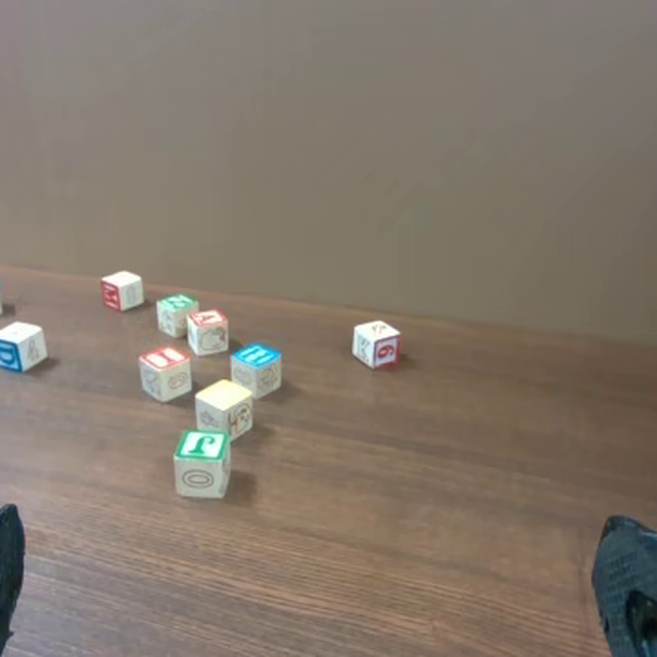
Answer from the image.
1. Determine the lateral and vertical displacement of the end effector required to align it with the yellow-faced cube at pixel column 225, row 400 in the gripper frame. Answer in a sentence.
It's 0.061 m to the left and 0.148 m down in the gripper's frame.
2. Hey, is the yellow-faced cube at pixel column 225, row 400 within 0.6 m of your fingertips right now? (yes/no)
yes
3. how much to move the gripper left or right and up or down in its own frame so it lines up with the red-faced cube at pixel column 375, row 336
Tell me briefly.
Move 0.054 m to the right and 0.151 m down.
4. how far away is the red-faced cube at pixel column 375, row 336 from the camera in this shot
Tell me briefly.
0.517 m from the camera.
